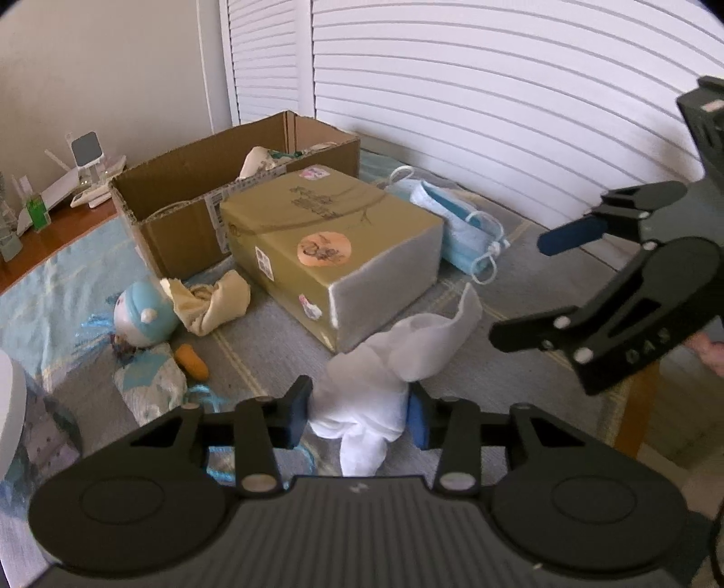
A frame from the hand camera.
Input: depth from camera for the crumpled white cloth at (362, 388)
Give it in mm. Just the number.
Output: 121
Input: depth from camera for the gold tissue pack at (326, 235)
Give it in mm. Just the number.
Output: 186
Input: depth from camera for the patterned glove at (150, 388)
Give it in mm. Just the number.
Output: 159
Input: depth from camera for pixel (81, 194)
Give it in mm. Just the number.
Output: 495
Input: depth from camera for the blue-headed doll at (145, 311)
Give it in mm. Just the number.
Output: 178
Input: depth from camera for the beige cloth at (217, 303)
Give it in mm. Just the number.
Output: 200
